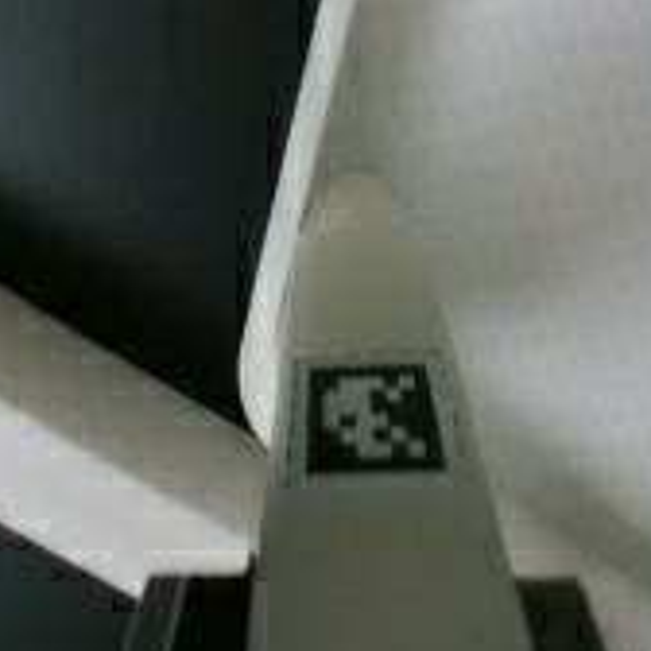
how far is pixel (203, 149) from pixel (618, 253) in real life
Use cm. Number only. 11.7
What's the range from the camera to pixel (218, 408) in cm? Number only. 18.7
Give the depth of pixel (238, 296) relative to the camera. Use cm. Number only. 17.9
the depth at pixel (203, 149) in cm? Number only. 17.0
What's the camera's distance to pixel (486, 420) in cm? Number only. 17.4
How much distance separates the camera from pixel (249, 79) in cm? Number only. 16.5
